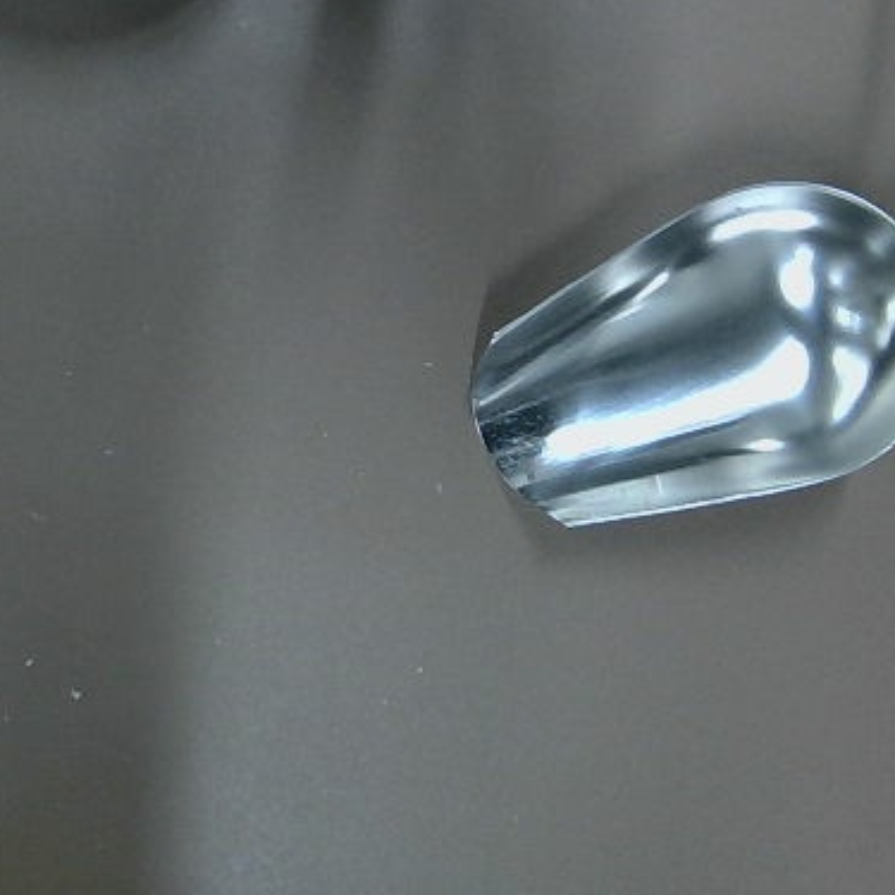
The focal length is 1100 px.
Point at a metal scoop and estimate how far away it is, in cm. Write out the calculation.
Location: (748, 352)
Endpoints: (759, 188), (818, 480)
Span in pixels = √((818 − 759)² + (480 − 188)²) = 298 px
Actual span ≈ 9.6 cm
Depth = focal length × actual span ÷ span in pixels = 1100 × 9.6 ÷ 298 = 35.4 cm
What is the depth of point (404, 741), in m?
0.380
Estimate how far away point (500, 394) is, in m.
0.372
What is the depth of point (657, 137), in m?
0.391
